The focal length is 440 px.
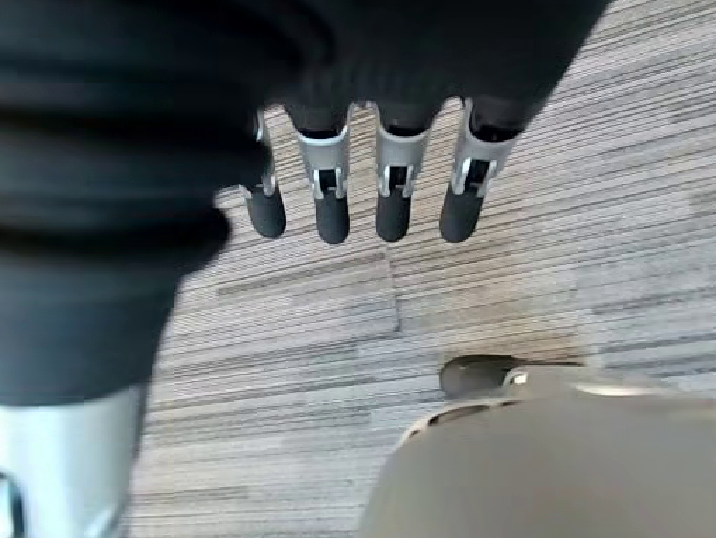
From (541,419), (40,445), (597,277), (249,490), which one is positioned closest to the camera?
(40,445)

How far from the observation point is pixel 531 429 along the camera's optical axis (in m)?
0.150

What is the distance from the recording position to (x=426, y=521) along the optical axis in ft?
0.430

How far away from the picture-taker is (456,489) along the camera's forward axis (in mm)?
135

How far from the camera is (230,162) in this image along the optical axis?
0.213ft

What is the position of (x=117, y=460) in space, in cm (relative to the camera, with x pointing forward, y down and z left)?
(8.6, 3.9, 4.9)

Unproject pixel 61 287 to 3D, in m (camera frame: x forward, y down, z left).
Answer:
(0.058, 0.002, 0.040)

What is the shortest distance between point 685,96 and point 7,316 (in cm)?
67.5

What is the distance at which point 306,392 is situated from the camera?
1.963 feet

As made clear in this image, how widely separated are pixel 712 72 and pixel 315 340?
56.4 centimetres

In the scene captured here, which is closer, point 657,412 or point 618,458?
point 618,458

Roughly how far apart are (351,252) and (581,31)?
520 mm

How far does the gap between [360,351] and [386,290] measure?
0.090 m

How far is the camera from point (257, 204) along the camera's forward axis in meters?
0.165

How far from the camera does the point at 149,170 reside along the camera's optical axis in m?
0.055

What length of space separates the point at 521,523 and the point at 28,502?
0.115m

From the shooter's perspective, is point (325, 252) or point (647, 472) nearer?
point (647, 472)

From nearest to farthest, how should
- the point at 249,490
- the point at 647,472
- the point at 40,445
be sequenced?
the point at 40,445
the point at 647,472
the point at 249,490

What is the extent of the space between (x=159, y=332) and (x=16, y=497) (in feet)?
0.138

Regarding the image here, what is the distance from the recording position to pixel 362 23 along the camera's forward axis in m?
0.066

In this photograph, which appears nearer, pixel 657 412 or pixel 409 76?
pixel 409 76

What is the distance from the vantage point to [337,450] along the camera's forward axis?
58.1 cm

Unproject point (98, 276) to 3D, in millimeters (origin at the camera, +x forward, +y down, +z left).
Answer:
(61, 1, 37)
